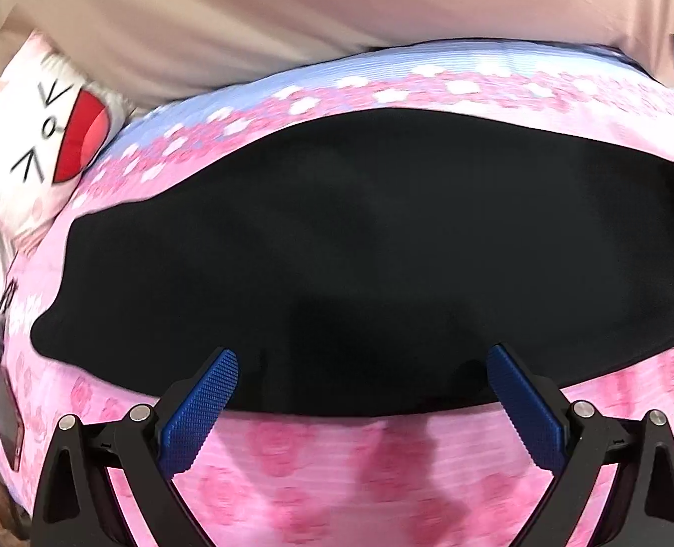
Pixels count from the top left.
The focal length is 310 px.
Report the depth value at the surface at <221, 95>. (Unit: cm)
~41.6 cm.
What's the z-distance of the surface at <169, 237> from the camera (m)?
~0.221 m.
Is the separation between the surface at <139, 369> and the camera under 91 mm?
Nope.
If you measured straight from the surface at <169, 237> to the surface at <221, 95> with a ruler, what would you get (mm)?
~328 mm.
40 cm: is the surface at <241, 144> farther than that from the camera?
Nope.
